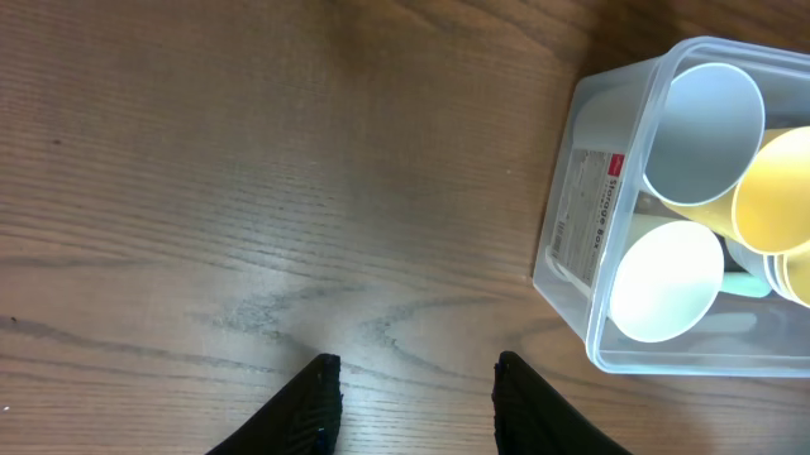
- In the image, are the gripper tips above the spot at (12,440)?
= yes
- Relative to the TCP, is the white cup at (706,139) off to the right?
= yes
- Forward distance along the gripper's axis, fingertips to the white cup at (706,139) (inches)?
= 6.9
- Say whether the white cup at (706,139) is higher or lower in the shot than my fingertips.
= higher
